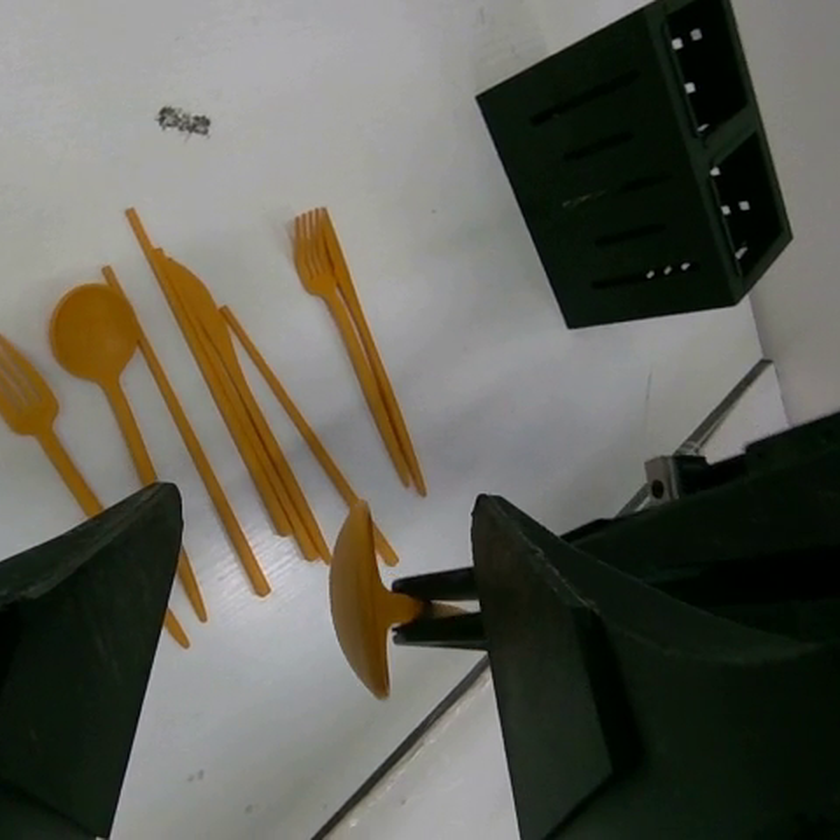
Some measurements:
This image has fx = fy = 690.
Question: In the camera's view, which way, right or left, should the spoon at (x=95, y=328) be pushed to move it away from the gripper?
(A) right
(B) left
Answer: B

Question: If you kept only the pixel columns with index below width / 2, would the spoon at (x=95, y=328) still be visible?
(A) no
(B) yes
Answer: B

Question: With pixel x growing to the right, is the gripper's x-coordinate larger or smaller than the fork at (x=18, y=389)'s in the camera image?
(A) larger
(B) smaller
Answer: A

